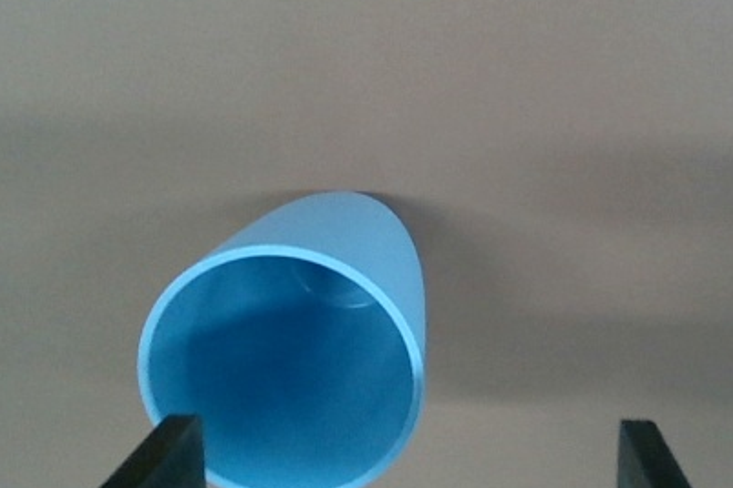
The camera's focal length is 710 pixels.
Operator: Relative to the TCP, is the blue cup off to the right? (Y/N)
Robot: N
